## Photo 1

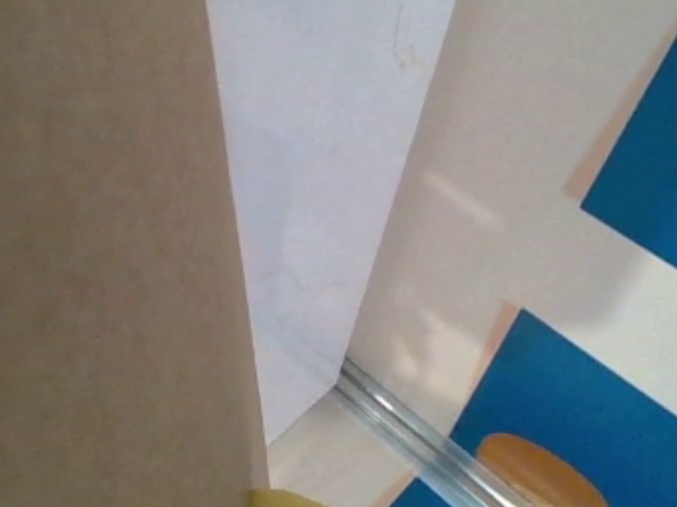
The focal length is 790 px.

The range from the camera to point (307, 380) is 789 mm.
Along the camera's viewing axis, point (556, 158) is 564 mm out.
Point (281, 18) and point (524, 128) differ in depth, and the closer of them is point (281, 18).
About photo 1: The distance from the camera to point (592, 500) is 761 mm.
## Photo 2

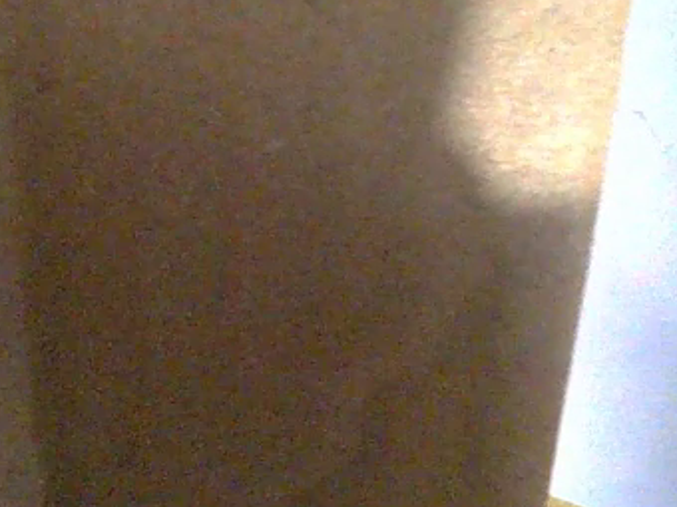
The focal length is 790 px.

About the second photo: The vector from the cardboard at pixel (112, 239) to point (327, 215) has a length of 17 mm.
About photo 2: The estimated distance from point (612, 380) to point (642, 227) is 58 mm.
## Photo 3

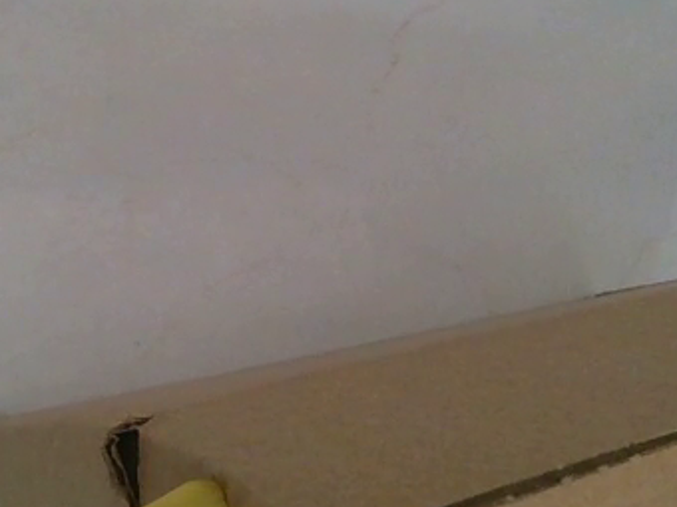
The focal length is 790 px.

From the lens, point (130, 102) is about 286 mm away.
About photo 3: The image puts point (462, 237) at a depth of 357 mm.
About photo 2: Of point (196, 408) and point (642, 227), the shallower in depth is point (196, 408).
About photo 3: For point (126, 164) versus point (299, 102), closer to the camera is point (126, 164).
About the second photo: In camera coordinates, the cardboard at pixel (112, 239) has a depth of 61 mm.
